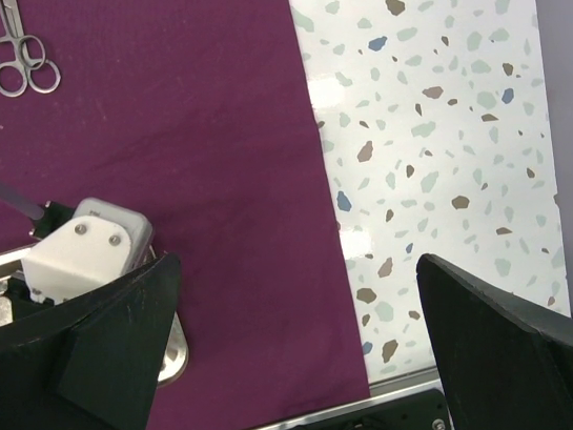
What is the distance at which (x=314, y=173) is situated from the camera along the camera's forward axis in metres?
0.398

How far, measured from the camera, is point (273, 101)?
385 mm

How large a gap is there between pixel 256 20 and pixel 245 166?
0.435ft

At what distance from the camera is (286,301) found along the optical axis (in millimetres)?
413

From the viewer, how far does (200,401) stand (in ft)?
1.370

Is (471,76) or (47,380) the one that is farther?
(471,76)

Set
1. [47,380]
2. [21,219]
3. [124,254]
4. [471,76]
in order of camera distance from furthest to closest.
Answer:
[471,76]
[21,219]
[124,254]
[47,380]

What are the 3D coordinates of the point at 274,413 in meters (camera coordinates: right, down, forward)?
(-0.012, 0.207, 0.429)

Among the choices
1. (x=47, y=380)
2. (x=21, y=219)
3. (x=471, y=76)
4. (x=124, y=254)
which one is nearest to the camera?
(x=47, y=380)

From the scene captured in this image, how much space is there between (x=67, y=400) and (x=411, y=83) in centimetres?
39.5

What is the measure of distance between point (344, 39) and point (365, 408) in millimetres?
377

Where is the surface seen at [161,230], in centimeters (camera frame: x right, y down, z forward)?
(-11.6, 1.5, 38.9)

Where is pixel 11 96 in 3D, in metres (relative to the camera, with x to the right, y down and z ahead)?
(-0.236, -0.102, 0.359)

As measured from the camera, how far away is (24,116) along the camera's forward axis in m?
0.364

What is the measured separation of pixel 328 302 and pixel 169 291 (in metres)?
0.297

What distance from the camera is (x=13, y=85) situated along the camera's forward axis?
1.181 feet

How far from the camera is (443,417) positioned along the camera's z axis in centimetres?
44.2

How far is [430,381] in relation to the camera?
0.441 metres

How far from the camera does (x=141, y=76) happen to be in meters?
0.370

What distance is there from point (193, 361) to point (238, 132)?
0.743 ft

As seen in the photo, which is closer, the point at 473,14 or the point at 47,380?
the point at 47,380

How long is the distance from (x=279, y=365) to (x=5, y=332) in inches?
14.46

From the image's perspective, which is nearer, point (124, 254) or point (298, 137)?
point (124, 254)
